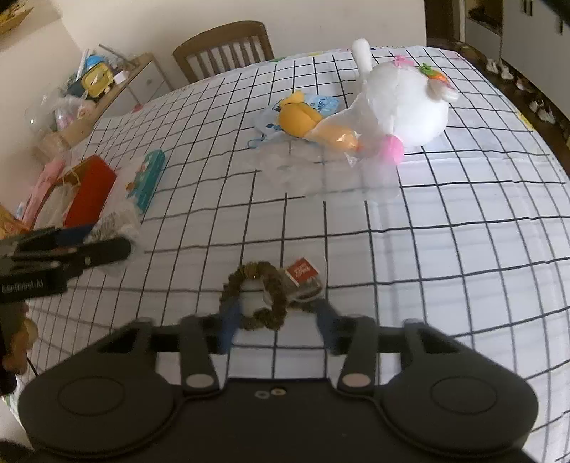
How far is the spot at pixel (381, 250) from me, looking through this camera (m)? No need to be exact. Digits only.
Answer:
0.21
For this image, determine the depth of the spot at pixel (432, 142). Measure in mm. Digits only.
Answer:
249
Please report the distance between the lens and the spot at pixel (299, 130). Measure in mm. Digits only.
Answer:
283
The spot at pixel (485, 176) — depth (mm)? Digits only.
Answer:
208
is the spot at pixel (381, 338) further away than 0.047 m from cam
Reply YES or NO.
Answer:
YES
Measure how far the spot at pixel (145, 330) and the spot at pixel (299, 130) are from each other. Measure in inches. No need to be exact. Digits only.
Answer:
10
